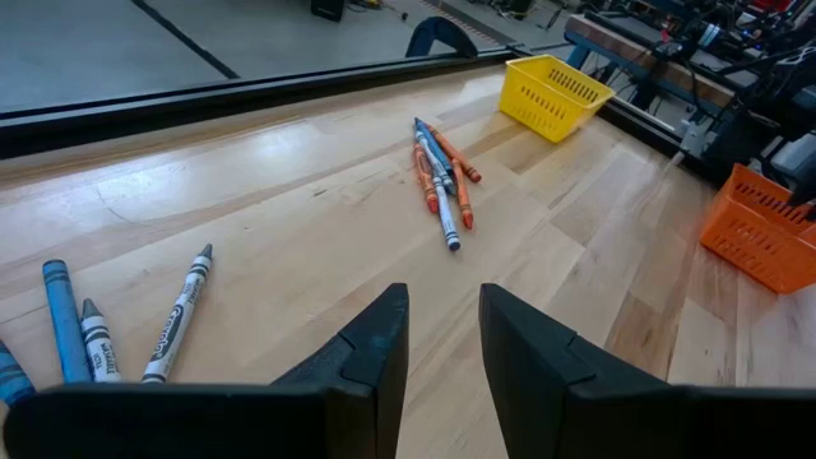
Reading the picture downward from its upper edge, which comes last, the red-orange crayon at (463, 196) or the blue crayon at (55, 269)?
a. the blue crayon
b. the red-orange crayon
a. the blue crayon
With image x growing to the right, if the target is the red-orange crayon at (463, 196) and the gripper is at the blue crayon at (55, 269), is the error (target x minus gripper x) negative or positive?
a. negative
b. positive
b. positive
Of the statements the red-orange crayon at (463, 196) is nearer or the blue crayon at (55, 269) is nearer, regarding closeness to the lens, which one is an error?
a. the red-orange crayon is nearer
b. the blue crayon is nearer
a. the red-orange crayon is nearer
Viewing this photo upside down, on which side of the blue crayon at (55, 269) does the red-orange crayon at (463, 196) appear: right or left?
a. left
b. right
a. left
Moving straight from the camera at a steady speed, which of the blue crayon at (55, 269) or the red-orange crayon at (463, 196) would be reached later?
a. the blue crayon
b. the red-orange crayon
b. the red-orange crayon
